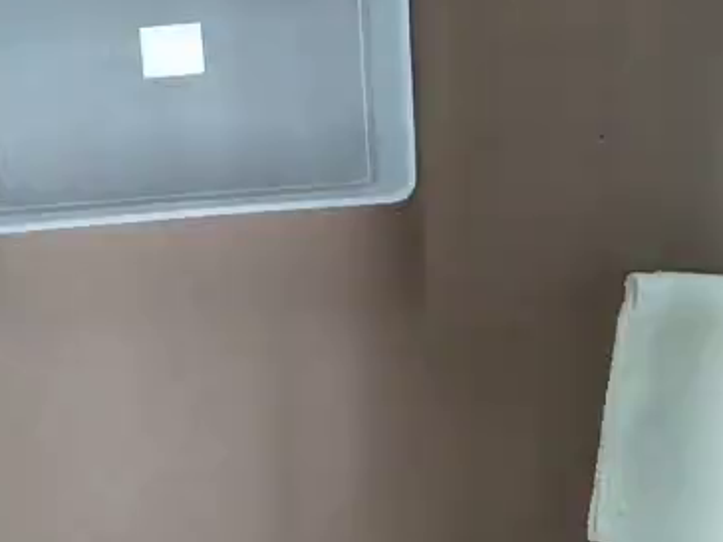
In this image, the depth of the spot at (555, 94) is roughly 62 cm.
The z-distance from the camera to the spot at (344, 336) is 61 cm.
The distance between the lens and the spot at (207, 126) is 59 cm.
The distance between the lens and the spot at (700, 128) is 63 cm.
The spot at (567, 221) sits 62 cm from the camera.
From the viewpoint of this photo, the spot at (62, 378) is 58 cm away.
